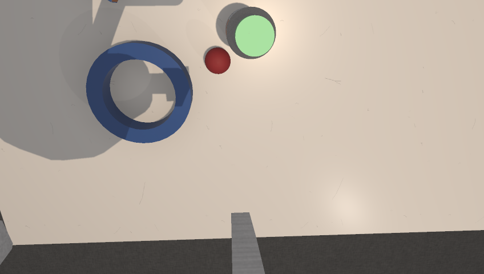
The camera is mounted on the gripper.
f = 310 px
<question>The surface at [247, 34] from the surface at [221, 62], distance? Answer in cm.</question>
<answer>8.6</answer>
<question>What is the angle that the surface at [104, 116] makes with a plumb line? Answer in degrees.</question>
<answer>90</answer>
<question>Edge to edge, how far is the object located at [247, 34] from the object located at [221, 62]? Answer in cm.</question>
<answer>0.8</answer>
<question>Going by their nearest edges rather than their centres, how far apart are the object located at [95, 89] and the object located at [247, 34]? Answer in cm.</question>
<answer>5.6</answer>
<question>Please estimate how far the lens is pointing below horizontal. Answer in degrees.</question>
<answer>68</answer>
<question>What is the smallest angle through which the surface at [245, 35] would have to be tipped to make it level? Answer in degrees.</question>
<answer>0</answer>
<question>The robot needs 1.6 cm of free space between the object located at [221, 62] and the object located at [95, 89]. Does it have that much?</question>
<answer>yes</answer>
